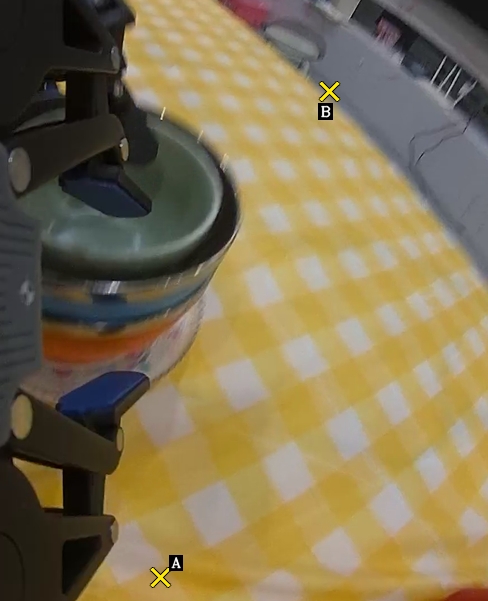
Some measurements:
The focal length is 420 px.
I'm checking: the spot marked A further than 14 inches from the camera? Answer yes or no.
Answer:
No.
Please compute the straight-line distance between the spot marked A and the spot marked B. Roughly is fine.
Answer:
81 inches.
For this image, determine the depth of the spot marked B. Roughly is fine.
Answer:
72 inches.
